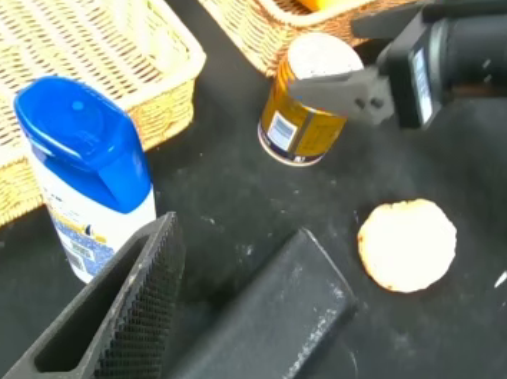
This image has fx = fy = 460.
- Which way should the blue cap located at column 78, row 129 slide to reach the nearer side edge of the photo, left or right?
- left
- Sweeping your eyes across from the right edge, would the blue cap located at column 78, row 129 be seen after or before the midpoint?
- after
